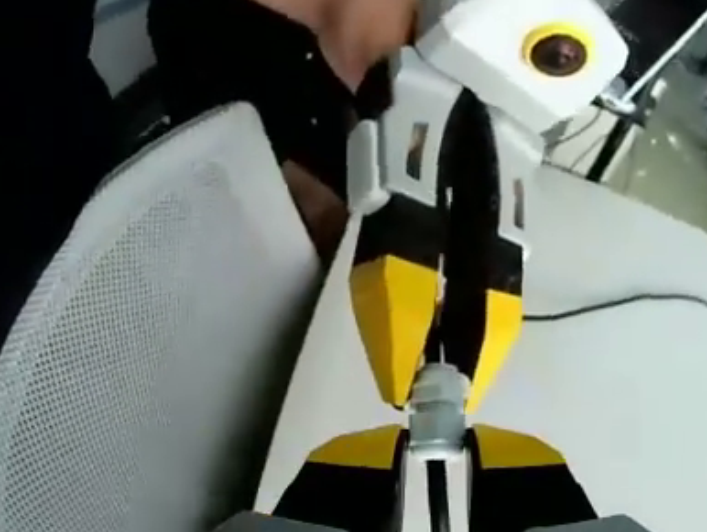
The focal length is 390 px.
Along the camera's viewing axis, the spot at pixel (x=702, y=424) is 28.5 cm out.
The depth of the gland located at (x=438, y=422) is 11.1 cm.
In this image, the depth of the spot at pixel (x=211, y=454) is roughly 25.9 cm.
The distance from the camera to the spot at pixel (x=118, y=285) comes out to 22.0 cm.
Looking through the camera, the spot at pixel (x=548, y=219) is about 46.7 cm away.
